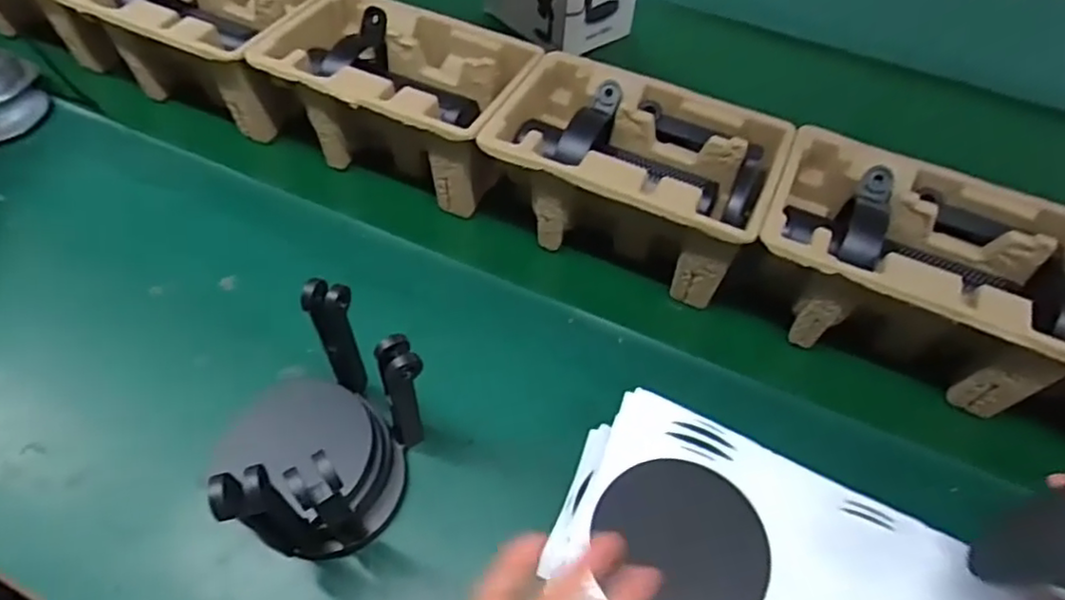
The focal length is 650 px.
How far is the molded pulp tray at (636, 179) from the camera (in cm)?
56.1
